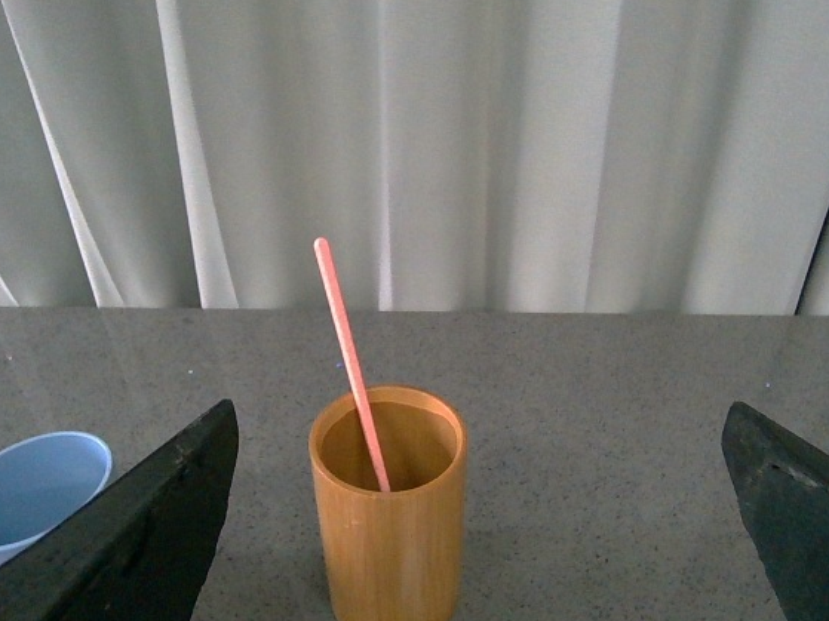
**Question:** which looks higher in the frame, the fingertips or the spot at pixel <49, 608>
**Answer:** the fingertips

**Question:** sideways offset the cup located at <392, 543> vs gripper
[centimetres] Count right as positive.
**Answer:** -2.2

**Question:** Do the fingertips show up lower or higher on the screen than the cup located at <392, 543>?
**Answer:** higher

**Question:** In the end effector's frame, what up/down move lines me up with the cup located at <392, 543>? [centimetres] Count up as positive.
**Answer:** -18.6

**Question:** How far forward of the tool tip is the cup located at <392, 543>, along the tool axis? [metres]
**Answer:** 0.112

